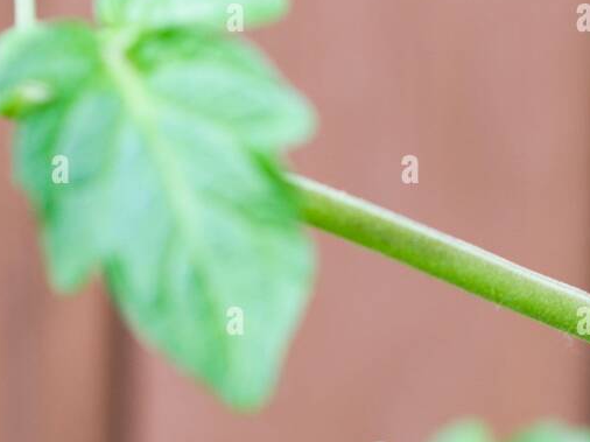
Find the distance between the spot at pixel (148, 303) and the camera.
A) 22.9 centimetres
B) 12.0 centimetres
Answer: A
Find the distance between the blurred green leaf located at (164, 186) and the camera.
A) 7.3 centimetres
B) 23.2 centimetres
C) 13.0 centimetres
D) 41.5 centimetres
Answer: B
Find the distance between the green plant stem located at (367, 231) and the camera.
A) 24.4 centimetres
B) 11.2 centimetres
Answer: A
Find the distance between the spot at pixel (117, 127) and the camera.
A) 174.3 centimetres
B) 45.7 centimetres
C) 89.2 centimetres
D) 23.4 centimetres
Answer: D
